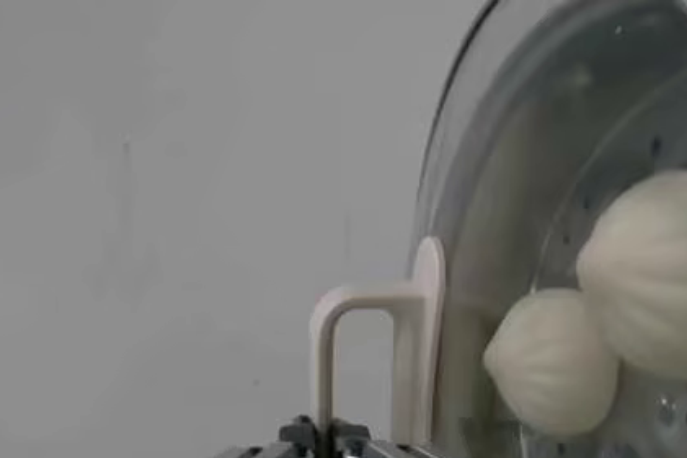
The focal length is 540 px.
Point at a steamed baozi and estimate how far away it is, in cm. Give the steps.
Pixel: (552, 365)
Edge pixels: (517, 303), (588, 429)
Size in the image = sqrt((588 - 517)**2 + (429 - 303)**2) = 145 px
Physical size ~ 7.2 cm
Distance = focal length * physical size / size in the image = 540 * 7.2 / 145 = 26.8 cm
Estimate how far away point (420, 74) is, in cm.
51.4
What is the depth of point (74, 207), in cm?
52.1
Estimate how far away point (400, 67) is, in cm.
51.3
